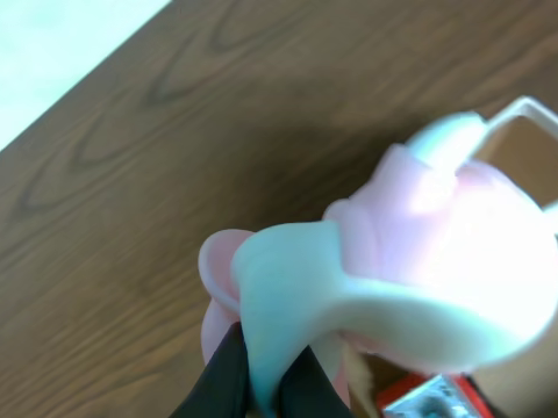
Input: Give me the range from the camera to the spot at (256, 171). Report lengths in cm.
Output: 35.0
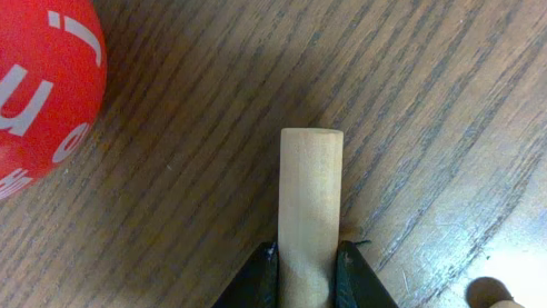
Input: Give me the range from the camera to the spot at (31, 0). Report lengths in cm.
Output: 6.2
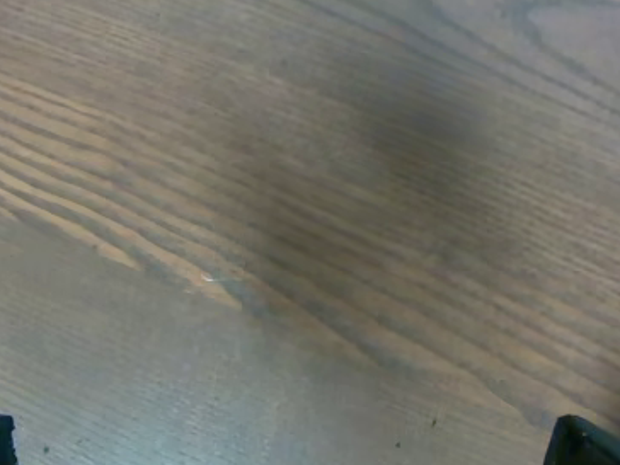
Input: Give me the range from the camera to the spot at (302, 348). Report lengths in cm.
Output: 29.6
